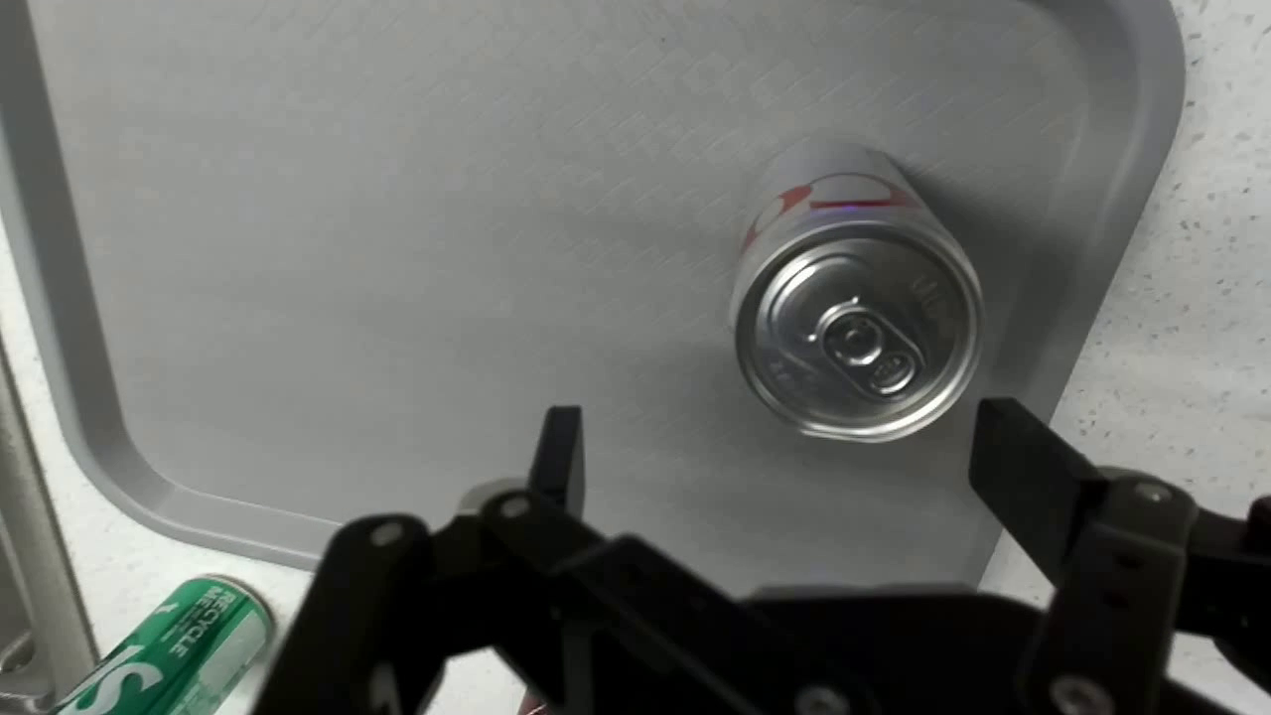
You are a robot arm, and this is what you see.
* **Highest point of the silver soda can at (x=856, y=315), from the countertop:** 11.0 cm.
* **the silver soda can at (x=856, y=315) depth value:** 15.6 cm.
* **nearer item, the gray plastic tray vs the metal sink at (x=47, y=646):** The gray plastic tray.
